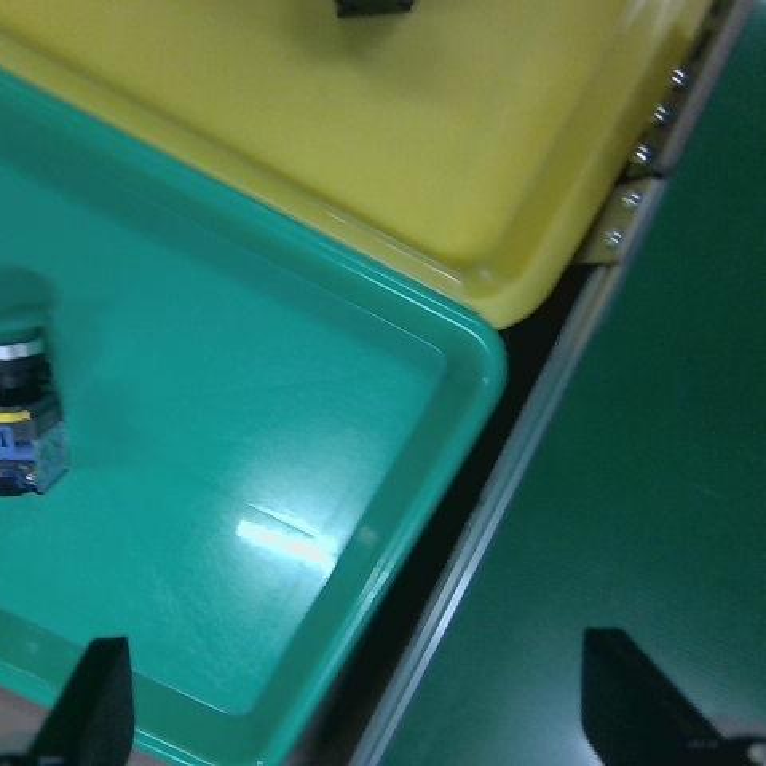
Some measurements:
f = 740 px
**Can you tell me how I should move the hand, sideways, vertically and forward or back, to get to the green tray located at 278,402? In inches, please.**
0.8 inches to the left, then 1.1 inches up, then 7.3 inches forward

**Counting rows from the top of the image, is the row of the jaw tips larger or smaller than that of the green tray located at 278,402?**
larger

